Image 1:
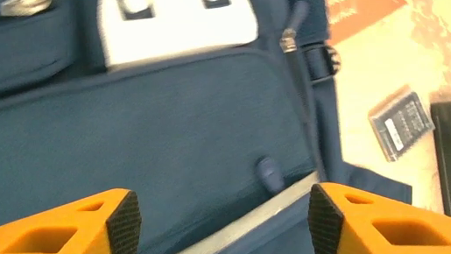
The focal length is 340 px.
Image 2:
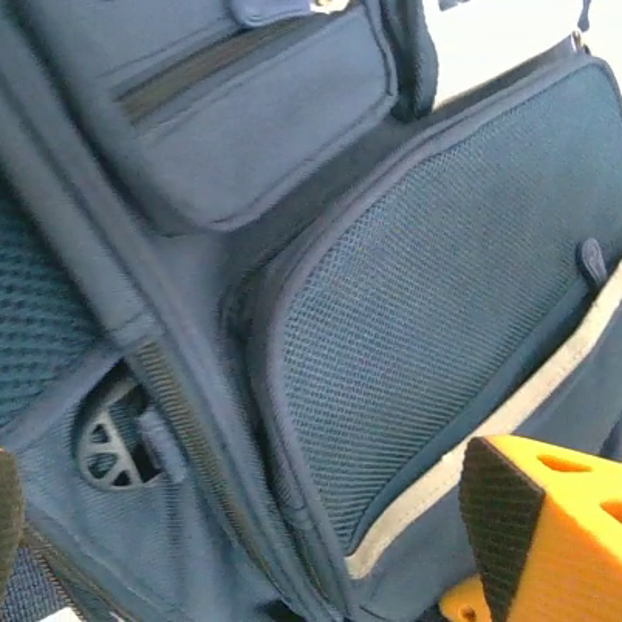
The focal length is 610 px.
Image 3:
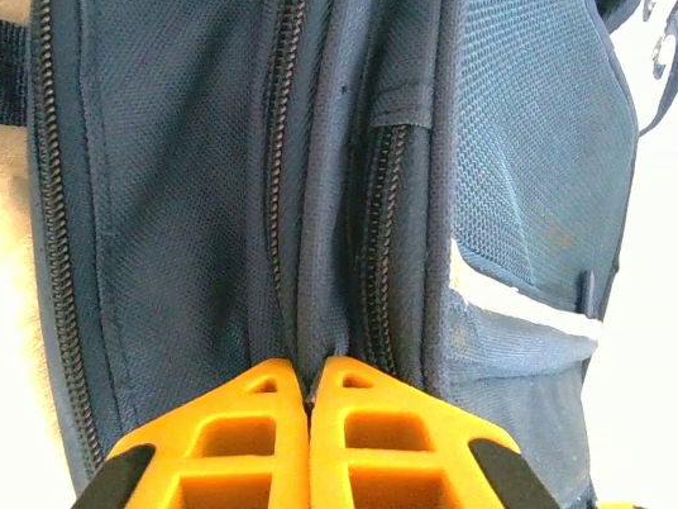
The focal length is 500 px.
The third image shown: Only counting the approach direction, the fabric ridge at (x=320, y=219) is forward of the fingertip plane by 0.012 m.
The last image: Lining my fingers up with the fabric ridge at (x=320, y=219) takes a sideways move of 0.001 m to the right.
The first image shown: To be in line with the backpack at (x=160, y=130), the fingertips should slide 0.038 m to the left.
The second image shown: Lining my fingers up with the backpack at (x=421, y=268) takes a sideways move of 0.062 m to the right.
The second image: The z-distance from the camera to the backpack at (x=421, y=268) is 0.208 m.
